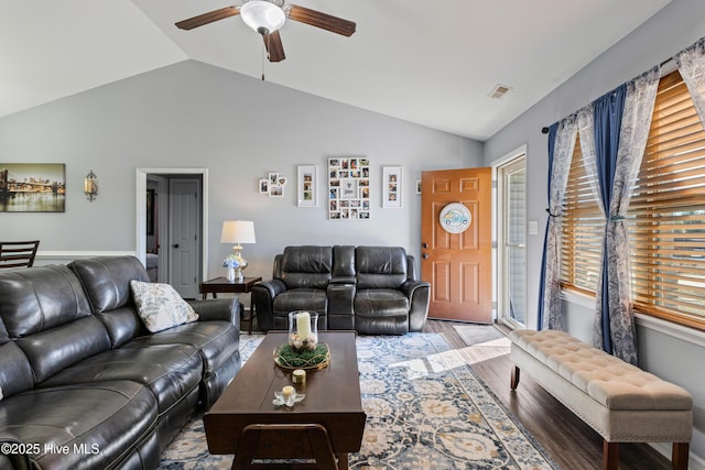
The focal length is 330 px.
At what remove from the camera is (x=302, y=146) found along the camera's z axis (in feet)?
15.6

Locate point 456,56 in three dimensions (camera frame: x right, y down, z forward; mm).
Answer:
(896, -1535, 2854)

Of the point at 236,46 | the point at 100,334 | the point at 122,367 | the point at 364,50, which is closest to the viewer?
the point at 122,367

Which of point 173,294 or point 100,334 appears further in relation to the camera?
point 173,294

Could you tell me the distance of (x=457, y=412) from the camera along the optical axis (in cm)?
216

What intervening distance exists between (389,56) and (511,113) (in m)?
1.56

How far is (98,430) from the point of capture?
4.10ft

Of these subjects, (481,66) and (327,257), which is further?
(327,257)

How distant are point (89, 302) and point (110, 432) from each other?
117 centimetres

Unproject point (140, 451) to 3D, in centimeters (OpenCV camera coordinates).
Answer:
(-93, 96, 146)

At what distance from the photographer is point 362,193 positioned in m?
4.75

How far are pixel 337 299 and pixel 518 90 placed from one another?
282 centimetres

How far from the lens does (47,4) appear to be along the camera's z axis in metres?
3.15

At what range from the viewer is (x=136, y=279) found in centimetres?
254

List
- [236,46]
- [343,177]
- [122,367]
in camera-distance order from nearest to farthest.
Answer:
[122,367], [236,46], [343,177]

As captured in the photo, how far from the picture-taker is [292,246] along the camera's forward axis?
4676mm

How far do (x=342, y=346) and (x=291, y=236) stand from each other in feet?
9.07

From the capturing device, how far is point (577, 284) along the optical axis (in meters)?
2.71

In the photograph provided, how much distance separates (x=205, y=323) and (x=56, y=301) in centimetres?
91

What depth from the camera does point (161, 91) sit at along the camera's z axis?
4711 mm

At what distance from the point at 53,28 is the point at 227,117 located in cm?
191

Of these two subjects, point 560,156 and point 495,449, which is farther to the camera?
point 560,156

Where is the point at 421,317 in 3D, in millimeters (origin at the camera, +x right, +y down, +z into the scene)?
(802, 963, 3865)
